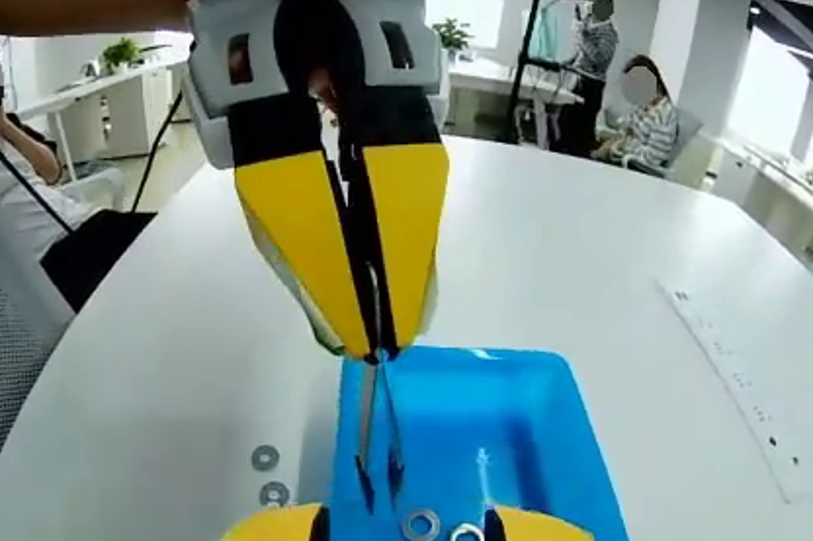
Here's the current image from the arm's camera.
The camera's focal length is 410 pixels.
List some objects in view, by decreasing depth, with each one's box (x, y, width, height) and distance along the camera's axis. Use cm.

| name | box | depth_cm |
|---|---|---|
| green potted plant | [432, 18, 41, 43] | 251.0 |
| green potted plant | [102, 37, 39, 37] | 223.5 |
| metal washer | [250, 443, 29, 30] | 21.1 |
| metal washer | [260, 480, 31, 26] | 19.6 |

